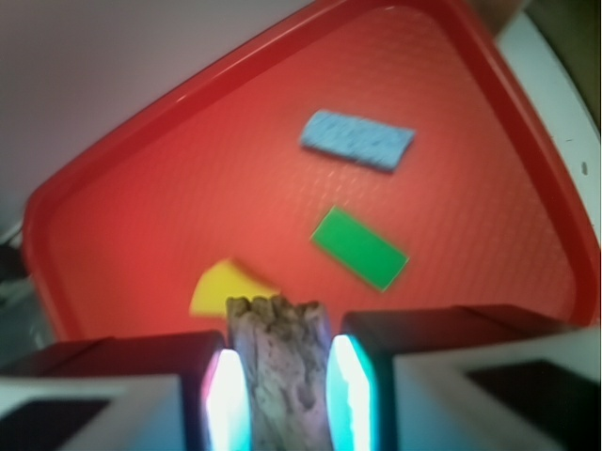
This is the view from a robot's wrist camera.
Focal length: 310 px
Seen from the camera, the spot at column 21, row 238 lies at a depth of twenty-eight centimetres.
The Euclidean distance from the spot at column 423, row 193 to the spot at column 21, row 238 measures thirty-six centimetres.
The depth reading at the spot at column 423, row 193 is twenty-two centimetres.
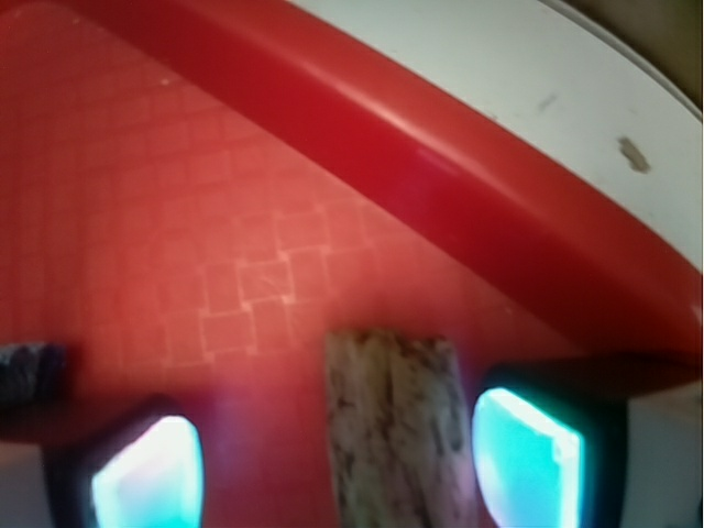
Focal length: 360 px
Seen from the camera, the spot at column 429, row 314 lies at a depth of seven centimetres.
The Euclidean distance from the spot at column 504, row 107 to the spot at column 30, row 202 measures ten centimetres.
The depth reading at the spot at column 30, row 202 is seven centimetres.
